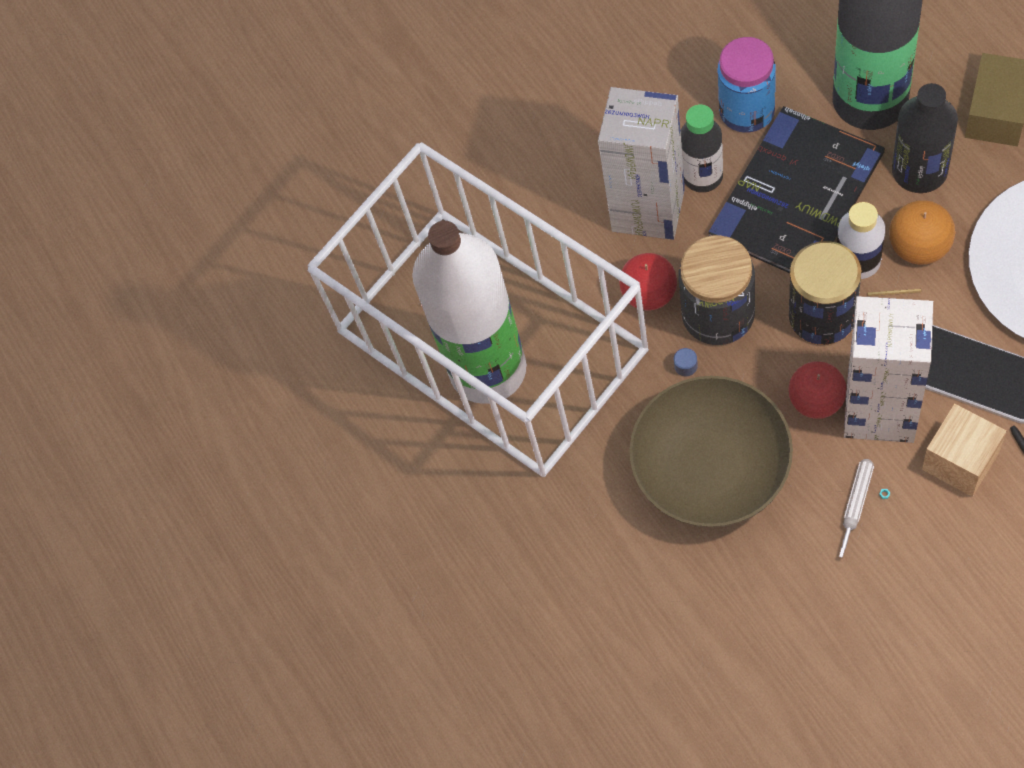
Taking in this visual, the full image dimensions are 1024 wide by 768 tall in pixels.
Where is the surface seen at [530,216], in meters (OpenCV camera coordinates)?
(0.020, -0.178, 1.892)

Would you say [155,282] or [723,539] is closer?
[723,539]

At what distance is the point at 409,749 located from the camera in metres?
1.84

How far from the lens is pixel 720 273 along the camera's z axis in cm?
188.5

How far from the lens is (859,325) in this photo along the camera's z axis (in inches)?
68.60

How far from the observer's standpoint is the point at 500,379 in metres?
1.94

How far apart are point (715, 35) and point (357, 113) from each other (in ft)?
1.45

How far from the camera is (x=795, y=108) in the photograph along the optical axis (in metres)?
2.09

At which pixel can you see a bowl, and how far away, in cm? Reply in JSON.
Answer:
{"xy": [711, 451], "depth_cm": 192.5}

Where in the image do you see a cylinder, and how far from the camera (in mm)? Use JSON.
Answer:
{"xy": [685, 362], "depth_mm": 1952}

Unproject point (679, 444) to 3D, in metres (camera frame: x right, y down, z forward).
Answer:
(0.181, 0.066, 1.933)

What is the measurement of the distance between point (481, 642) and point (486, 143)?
612 millimetres

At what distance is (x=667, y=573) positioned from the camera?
1.88m

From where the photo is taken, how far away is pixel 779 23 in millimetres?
2143

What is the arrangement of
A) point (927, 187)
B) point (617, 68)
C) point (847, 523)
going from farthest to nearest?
point (617, 68) > point (927, 187) > point (847, 523)

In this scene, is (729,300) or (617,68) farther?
(617,68)

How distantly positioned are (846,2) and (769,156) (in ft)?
0.75

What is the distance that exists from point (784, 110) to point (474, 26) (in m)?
0.40

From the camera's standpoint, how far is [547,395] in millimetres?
1806
